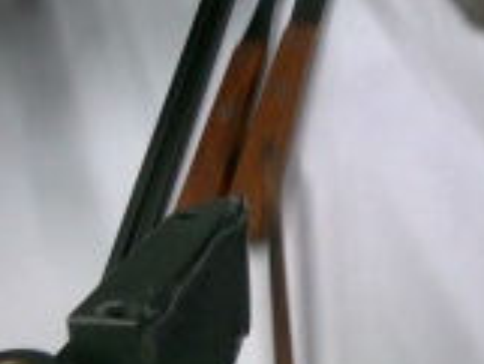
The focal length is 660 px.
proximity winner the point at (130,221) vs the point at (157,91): the point at (130,221)
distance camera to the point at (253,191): 219 millimetres
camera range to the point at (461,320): 184 millimetres
